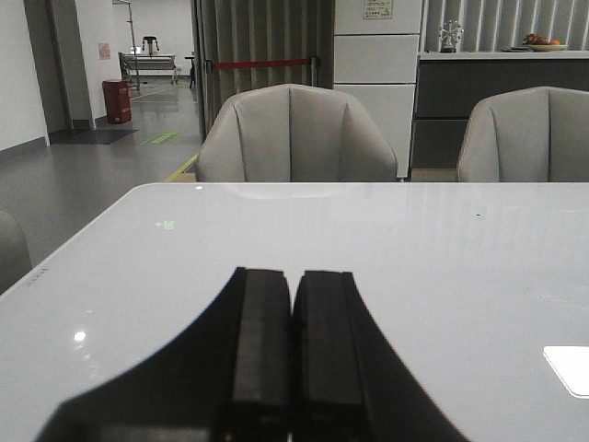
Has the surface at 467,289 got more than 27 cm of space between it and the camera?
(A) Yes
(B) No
A

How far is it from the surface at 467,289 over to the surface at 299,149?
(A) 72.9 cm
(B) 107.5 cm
A

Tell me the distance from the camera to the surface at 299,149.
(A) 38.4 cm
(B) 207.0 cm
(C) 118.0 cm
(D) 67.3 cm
C

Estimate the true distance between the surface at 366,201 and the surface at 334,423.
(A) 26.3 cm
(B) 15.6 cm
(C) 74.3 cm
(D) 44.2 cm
C

